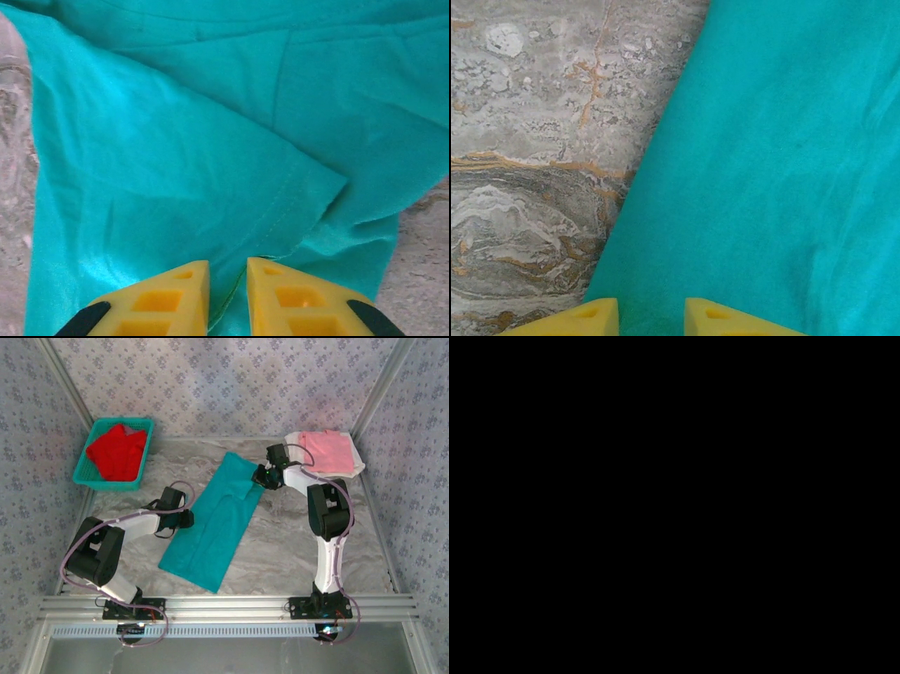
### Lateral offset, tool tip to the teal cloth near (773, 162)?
right: 42 mm

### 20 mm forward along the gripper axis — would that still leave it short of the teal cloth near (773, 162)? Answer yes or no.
yes

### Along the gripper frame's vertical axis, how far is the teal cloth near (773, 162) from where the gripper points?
up: 35 mm

